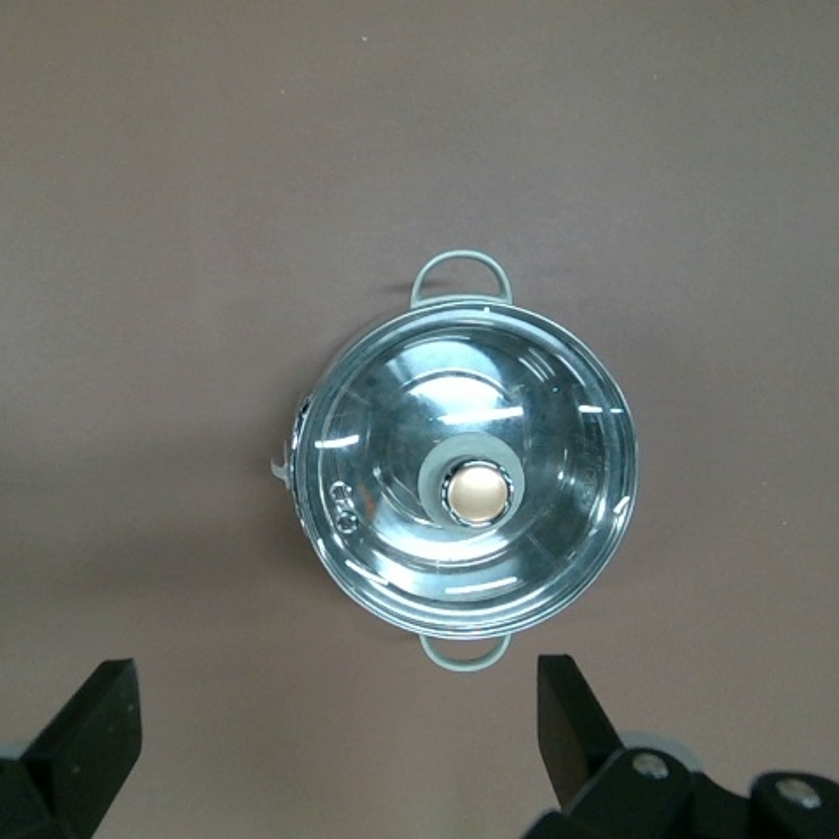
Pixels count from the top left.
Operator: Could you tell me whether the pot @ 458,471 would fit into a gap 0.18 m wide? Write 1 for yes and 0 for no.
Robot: 0
